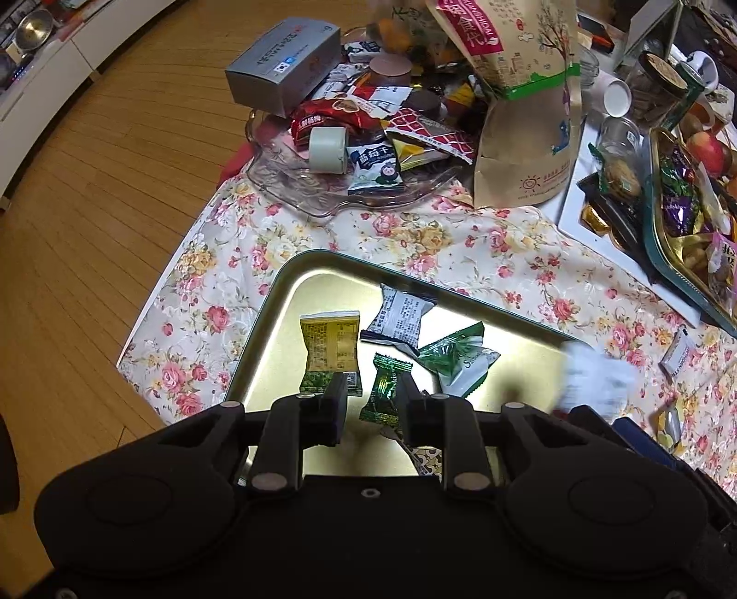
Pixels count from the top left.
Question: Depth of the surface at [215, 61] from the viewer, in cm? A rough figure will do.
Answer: ~85 centimetres

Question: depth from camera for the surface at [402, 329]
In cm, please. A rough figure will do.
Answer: ~27 centimetres

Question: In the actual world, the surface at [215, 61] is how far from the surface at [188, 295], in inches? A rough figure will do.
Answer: ~40 inches

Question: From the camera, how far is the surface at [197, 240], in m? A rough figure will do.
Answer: ~0.31 metres

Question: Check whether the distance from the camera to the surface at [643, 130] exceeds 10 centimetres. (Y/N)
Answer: Y

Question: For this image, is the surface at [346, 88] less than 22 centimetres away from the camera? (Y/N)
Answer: N

